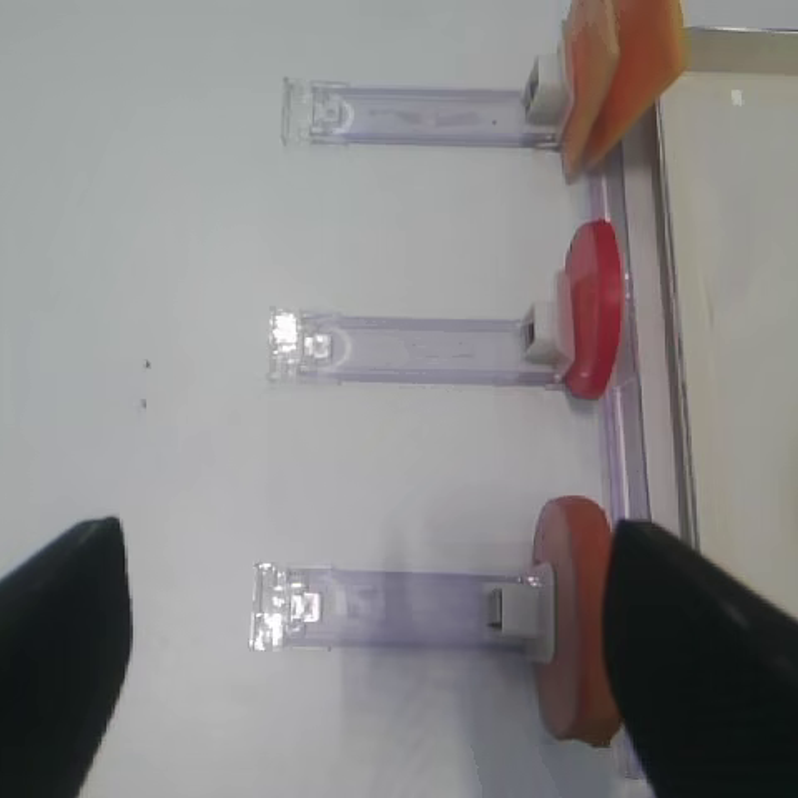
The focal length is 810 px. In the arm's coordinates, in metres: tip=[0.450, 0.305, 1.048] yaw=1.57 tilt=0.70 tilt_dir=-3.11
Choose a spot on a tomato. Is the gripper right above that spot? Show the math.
Tomato: at (591, 306)
Spot straight below the gripper: (378, 612)
Error right in the picture ~ 0.094 m
Error up in the picture ~ 0.122 m
Picture right, in the arm's axes = (cos(yaw), sin(yaw)) = (cos(1.57), sin(1.57)) = (0.001, 1.000)
Picture up, in the arm's axes = (-sin(yaw), cos(yaw)) = (-1.000, 0.001)
Move = error right * picture right + error up * picture up = 0.094 * (0.001, 1.000) + 0.122 * (-1.000, 0.001) = (-0.122, 0.094) m
New position = tip + move = (0.450, 0.305) + (-0.122, 0.094) = (0.328, 0.399) m
Length of the move = sqrt((-0.122)**2 + 0.094**2) = 0.154 m
Lined up (within 0.02 m)? 0.154 >= 0.02, so no
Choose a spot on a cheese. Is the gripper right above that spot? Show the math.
Cheese: at (622, 60)
Spot straight below the gripper: (378, 612)
Error right in the picture ~ 0.120 m
Error up in the picture ~ 0.246 m
Picture right, in the arm's axes = (cos(yaw), sin(yaw)) = (cos(1.57), sin(1.57)) = (0.001, 1.000)
Picture up, in the arm's axes = (-sin(yaw), cos(yaw)) = (-1.000, 0.001)
Move = error right * picture right + error up * picture up = 0.120 * (0.001, 1.000) + 0.246 * (-1.000, 0.001) = (-0.246, 0.120) m
New position = tip + move = (0.450, 0.305) + (-0.246, 0.120) = (0.204, 0.425) m
Length of the move = sqrt((-0.246)**2 + 0.120**2) = 0.274 m
Lined up (within 0.02 m)? 0.274 >= 0.02, so no
